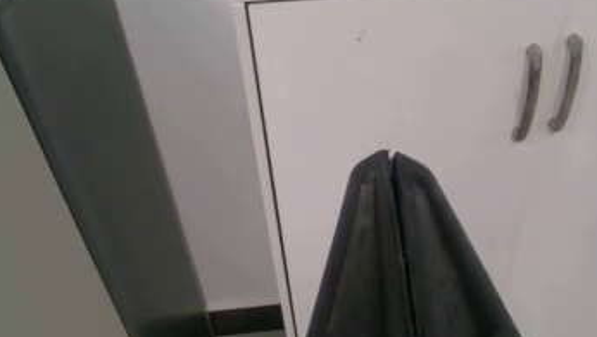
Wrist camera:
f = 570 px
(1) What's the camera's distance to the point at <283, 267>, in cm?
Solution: 60.8 centimeters from the camera.
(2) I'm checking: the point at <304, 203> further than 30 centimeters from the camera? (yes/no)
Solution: yes
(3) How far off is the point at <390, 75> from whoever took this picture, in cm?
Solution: I'd estimate 47.9 centimeters.
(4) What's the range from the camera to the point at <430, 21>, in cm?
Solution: Close to 45.2 centimeters.
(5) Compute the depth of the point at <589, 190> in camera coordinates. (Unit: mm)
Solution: The camera is 564 millimeters from the point at <589, 190>.
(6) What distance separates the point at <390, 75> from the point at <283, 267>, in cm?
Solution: 24.6 centimeters or so.
